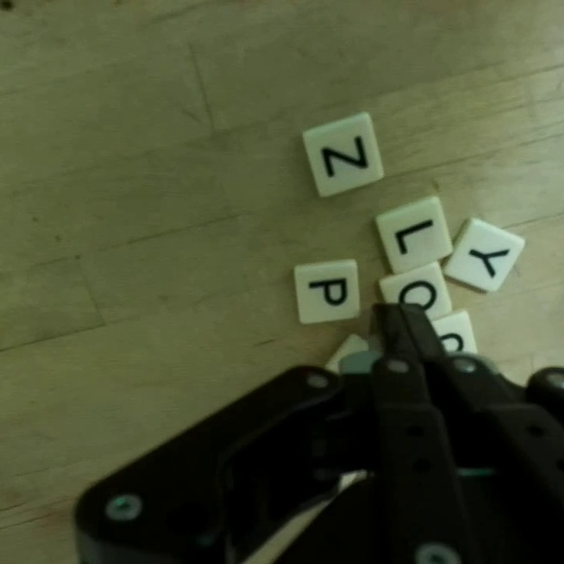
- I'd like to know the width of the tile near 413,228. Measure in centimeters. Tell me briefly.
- Just about 1.9cm.
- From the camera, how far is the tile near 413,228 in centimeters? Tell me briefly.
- It's roughly 16.5cm from the lens.
